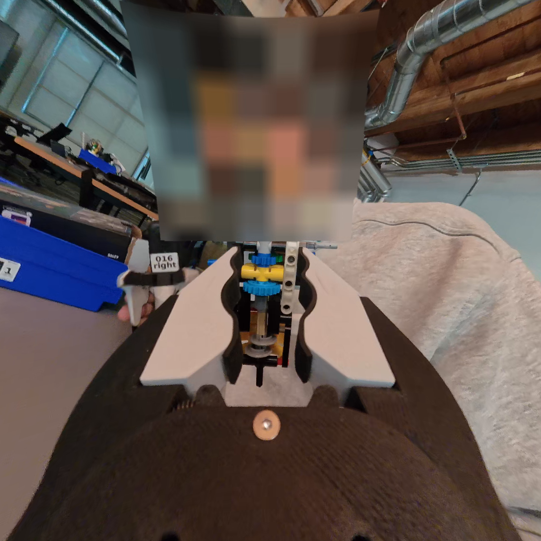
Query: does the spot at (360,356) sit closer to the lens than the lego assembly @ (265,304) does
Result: yes
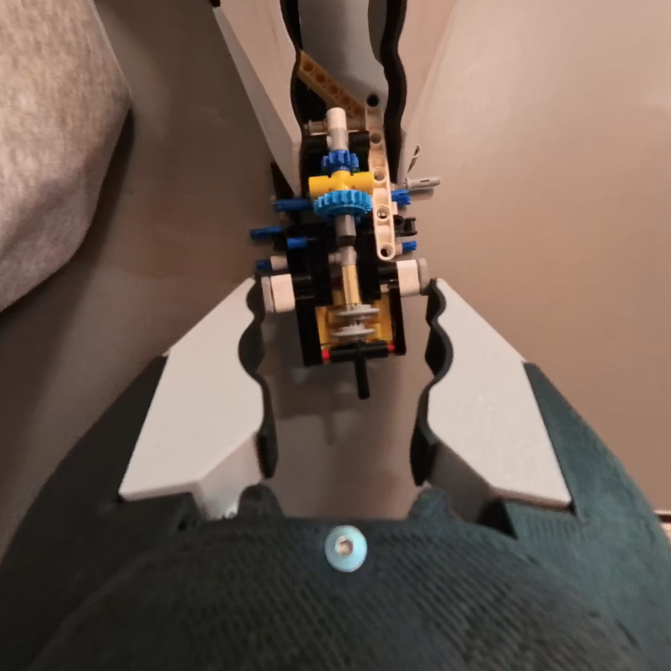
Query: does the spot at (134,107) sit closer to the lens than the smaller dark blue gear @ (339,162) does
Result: no
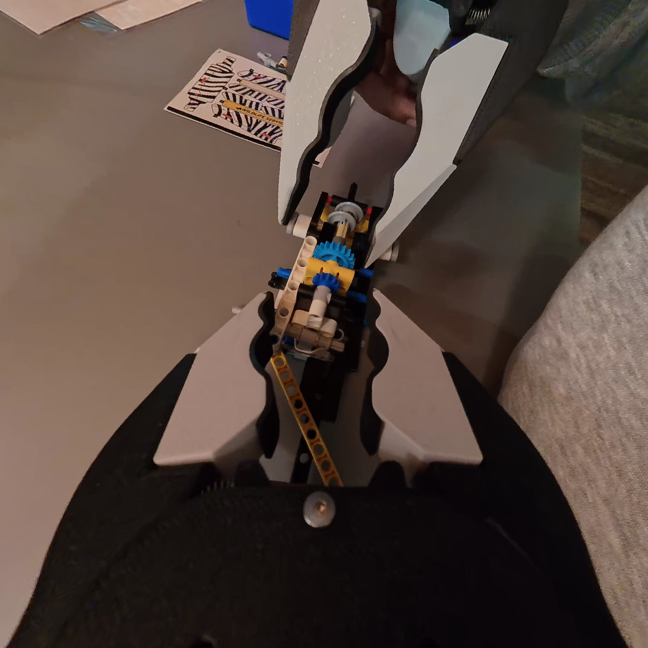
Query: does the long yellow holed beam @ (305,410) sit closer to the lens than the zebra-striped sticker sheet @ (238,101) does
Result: yes
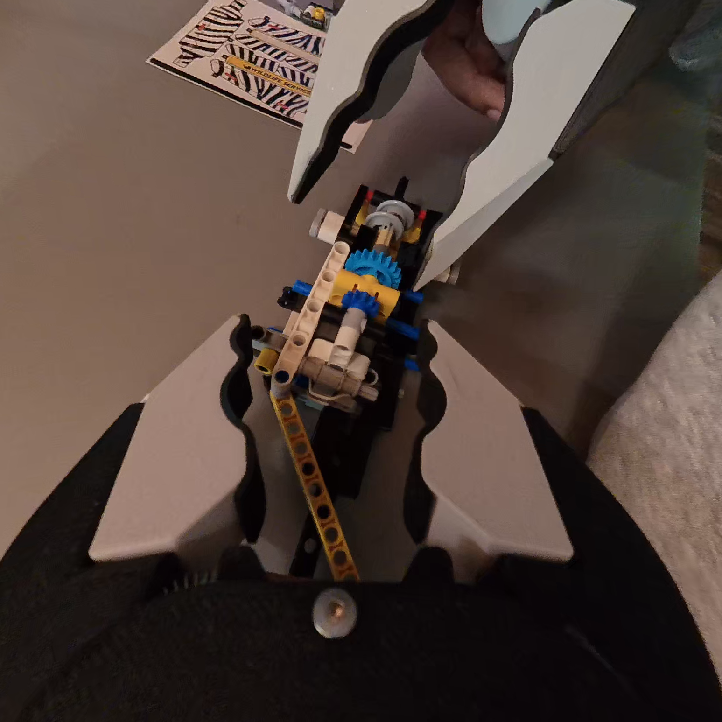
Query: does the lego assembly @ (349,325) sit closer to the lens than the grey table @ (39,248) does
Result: yes
